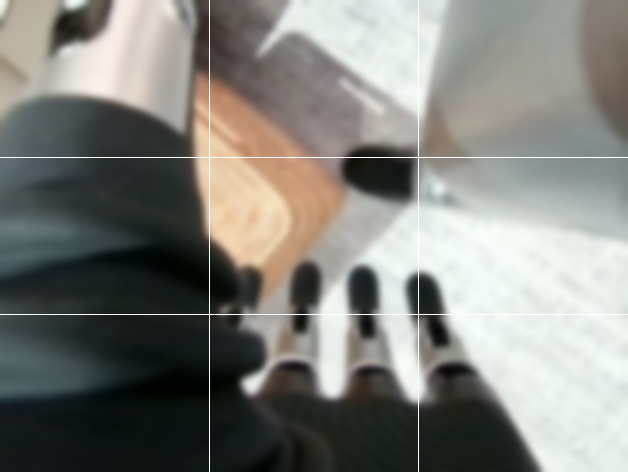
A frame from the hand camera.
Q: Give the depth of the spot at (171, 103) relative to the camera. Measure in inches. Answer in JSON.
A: {"result_in": 2.9}
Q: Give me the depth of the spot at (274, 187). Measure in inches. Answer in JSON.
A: {"result_in": 12.6}
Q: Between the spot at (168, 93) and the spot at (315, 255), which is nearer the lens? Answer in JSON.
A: {"result": "spot at (168, 93)"}
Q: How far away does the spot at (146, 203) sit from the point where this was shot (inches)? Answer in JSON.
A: {"result_in": 2.5}
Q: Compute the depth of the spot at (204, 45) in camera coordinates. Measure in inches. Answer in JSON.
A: {"result_in": 23.0}
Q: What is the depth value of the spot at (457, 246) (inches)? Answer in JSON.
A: {"result_in": 20.9}
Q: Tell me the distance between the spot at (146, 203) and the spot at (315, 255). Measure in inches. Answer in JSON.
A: {"result_in": 20.7}
